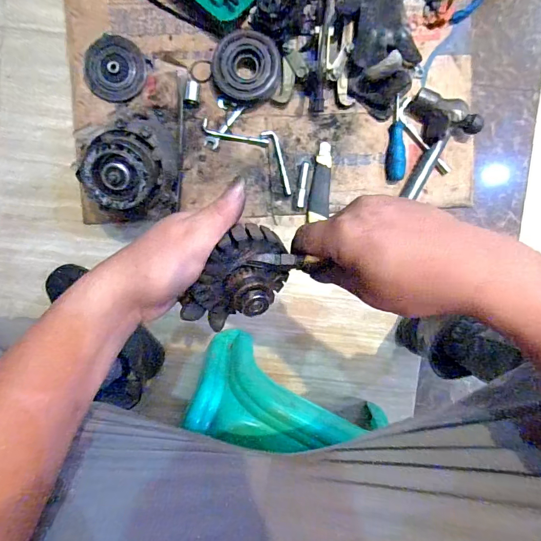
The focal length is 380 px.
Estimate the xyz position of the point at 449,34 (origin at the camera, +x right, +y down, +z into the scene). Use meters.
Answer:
(0.314, -0.415, 0.675)

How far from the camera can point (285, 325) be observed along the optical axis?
72.8 cm

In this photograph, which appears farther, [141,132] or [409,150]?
[409,150]

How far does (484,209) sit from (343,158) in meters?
0.279

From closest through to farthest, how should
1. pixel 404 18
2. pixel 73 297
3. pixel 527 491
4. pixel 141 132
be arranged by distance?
pixel 73 297, pixel 527 491, pixel 141 132, pixel 404 18

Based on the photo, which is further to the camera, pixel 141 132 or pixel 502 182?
pixel 502 182

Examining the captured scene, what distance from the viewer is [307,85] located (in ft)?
2.203

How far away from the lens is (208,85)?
67.9cm

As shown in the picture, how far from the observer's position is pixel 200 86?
673mm

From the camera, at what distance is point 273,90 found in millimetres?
669

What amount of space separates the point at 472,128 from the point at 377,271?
55.2cm

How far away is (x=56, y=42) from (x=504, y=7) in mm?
806

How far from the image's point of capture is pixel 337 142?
2.234 feet

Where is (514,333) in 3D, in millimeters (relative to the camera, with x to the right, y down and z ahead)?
(138, 36, 218)

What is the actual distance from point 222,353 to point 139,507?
350 mm

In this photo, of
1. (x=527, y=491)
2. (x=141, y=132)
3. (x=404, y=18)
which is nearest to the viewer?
(x=527, y=491)

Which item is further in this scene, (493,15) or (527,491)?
(493,15)

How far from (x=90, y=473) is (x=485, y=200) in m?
0.736

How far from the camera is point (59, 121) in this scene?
26.69 inches

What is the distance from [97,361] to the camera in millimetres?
265

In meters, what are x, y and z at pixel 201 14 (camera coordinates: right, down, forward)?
(-0.118, -0.437, 0.655)

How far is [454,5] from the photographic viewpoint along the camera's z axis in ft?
2.183

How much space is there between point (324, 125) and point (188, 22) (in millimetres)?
297
